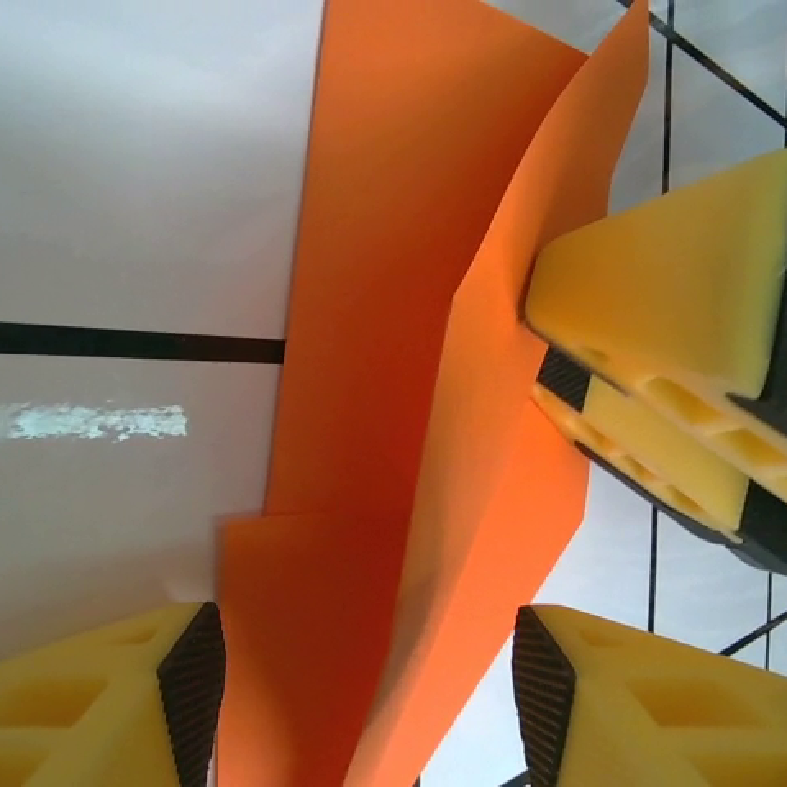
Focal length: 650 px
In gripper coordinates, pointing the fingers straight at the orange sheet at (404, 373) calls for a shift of 0.3 in to the right and 0.8 in up.
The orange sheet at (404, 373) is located 2.0 in from the end effector's fingertips.
